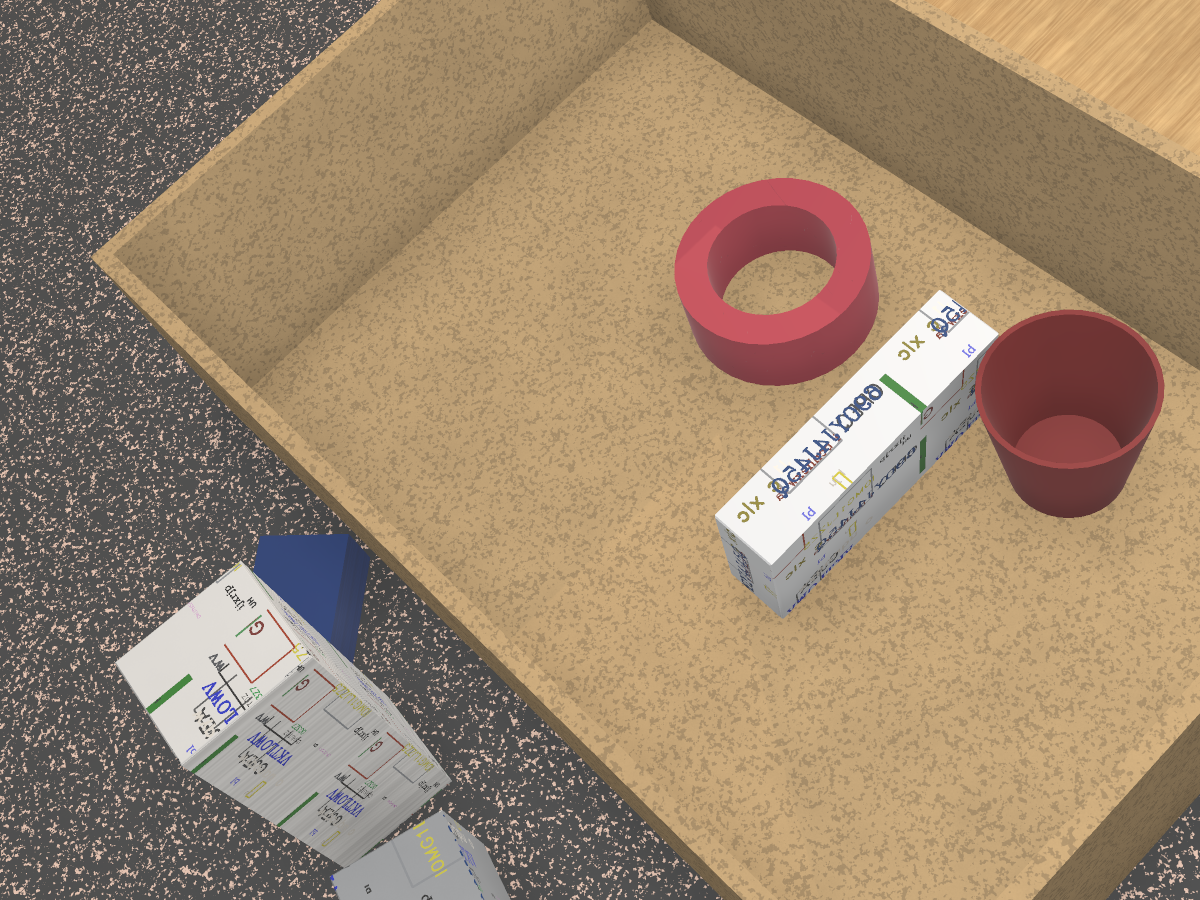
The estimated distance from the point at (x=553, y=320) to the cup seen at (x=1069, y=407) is 31.9 cm.
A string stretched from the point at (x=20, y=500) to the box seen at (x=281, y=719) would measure 40.2 cm.
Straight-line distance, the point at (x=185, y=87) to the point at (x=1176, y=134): 117.4 cm.
